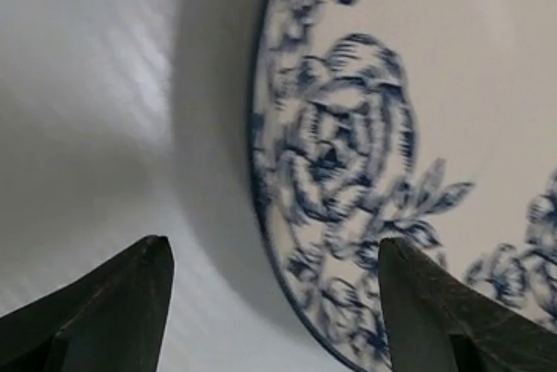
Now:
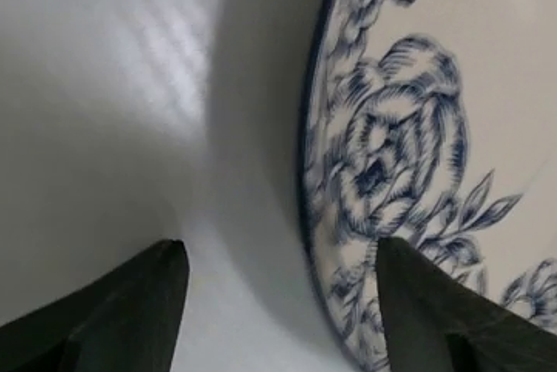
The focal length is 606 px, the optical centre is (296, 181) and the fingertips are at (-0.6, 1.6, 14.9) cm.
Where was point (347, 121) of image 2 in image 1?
[298, 109]
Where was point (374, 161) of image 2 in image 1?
[329, 148]
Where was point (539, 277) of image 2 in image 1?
[501, 259]
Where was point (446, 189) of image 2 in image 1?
[400, 174]
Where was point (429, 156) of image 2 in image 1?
[381, 144]
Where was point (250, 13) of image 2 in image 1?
[204, 16]
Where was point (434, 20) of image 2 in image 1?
[375, 19]
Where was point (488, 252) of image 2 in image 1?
[446, 235]
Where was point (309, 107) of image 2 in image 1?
[255, 93]
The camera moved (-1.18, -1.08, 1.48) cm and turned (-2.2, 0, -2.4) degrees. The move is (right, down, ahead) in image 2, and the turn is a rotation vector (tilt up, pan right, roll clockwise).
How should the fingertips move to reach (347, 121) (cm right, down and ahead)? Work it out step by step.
Same point in image 1: (298, 109)
Lens distortion: small
With the camera's turn undone = (298, 109) rotated by (2.2, 0, 2.4) degrees = (302, 85)
Disparity in x = 302 - 347 = -45 px
Pixels from centre = 302 - 296 = 6 px
Depth = (focal length × move right - pixels from centre × move ahead) / disparity = (606 × (-1.18) - 6 × 1.48) / (-45) = (-715.08 - 8.88) / (-45) = -723.96 / (-45) = 16.1 cm
Right of the camera = (x - centre x) × depth / focal length = (347 - 296) × 16.1 / 606 = 1.4 cm
Down from the camera = (y - centre y) × depth / focal length = (121 - 181) × 16.1 / 606 = -1.6 cm
From the fingertips = (right, down, depth) - fingertips = (1.4, -1.6, 16.1) - (-0.6, 1.6, 14.9) = (2.0, -3.2, 1.2) cm
Is that point where the fingertips would close? no
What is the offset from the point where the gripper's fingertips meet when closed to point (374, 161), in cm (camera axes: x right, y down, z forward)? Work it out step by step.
Same point in image 1: (329, 148)
Lens distortion: small
With the camera's turn undone = (329, 148) rotated by (2.2, 0, 2.4) degrees = (331, 126)
Disparity in x = 331 - 374 = -43 px
Pixels from centre = 331 - 296 = 35 px
Depth = (focal length × move right - pixels from centre × move ahead) / disparity = (606 × (-1.18) - 35 × 1.48) / (-43) = (-715.08 - 51.8) / (-43) = -766.88 / (-43) = 17.8 cm
Right of the camera = (x - centre x) × depth / focal length = (374 - 296) × 17.8 / 606 = 2.3 cm
Down from the camera = (y - centre y) × depth / focal length = (161 - 181) × 17.8 / 606 = -0.6 cm
From the fingertips = (right, down, depth) - fingertips = (2.3, -0.6, 17.8) - (-0.6, 1.6, 14.9) = (2.9, -2.2, 2.9) cm
Is that point where the fingertips would close? no
